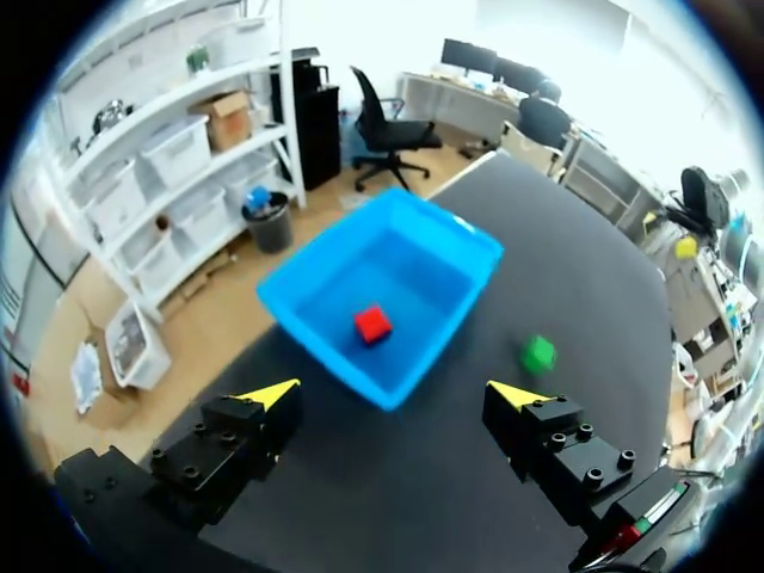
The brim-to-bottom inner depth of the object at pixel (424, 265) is 69 mm.
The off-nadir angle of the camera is 35°.
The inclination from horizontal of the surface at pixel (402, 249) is 2°.
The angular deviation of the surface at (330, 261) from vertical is 4°.
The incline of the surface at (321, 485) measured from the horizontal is 0°.
